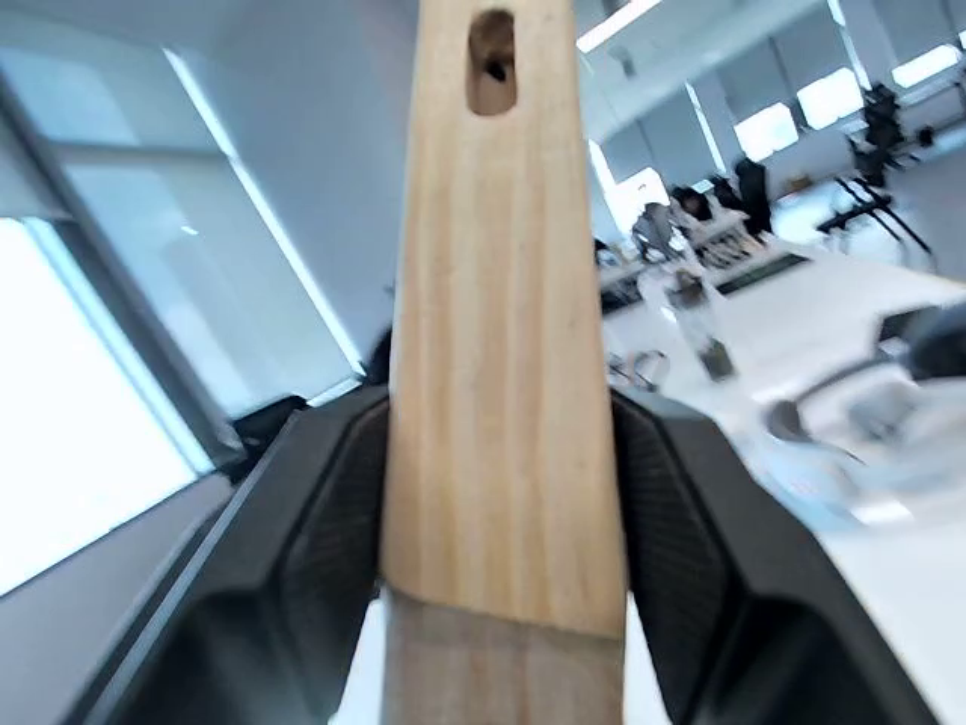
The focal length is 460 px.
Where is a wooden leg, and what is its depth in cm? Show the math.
Pixel: (461, 668)
Opposite edges: (386, 658), (623, 667)
Size in pixels = √((623 − 386)² + (667 − 658)²) = 237 px
True size ≈ 3.7 cm
Depth = focal length × true size ÷ size in pixels = 460 × 3.7 ÷ 237 = 7.2 cm
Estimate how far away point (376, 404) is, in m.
0.080
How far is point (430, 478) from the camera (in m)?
0.077
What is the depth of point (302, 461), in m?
0.063
